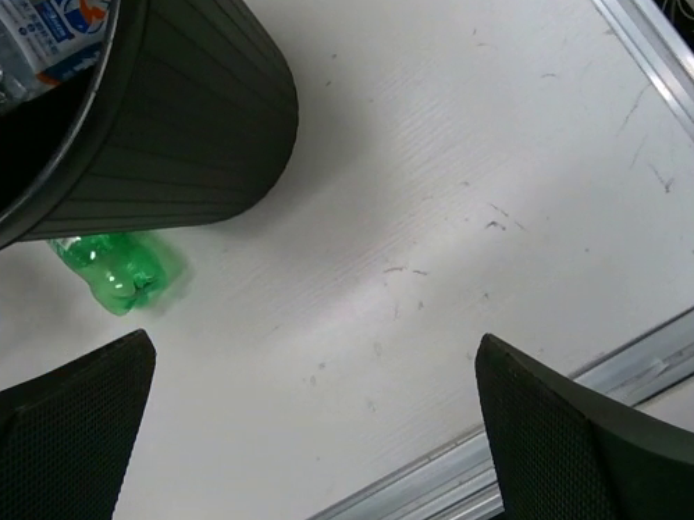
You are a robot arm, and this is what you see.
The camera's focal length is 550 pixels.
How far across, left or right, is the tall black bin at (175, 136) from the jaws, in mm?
Left 73mm

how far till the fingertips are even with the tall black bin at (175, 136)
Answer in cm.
14.2cm

